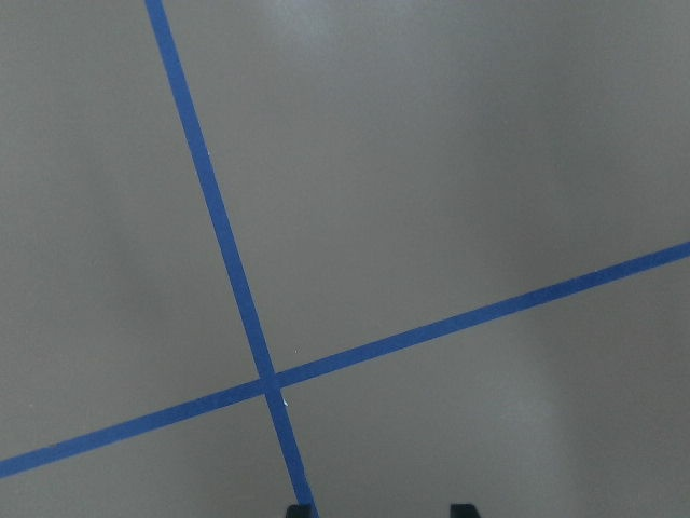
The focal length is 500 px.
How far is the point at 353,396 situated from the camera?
1.063 ft

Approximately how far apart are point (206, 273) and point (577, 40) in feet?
0.970

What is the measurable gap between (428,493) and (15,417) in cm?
26.3

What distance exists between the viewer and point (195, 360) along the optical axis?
0.315 metres

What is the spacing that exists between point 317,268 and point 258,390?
86 millimetres

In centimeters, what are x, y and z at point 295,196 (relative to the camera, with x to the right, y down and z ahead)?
(-3.2, -4.1, 32.2)

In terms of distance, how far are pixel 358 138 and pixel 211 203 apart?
0.339 feet

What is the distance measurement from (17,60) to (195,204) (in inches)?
5.47

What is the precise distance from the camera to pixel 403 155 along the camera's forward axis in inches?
12.99

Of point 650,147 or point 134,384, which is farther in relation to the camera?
point 650,147

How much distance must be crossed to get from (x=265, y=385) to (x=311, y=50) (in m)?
0.218

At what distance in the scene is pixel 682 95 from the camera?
0.350 m

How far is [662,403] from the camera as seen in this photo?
345 mm

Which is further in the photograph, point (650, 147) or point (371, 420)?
point (650, 147)

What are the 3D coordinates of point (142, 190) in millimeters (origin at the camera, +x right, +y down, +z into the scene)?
(-126, -44, 313)

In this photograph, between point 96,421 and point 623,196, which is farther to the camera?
point 623,196

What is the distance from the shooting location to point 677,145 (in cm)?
34.9

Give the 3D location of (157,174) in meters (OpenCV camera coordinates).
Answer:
(-0.117, -0.054, 0.314)

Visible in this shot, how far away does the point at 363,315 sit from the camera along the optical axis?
32.6 cm

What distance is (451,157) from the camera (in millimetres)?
333

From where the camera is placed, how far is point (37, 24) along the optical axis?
12.12 inches
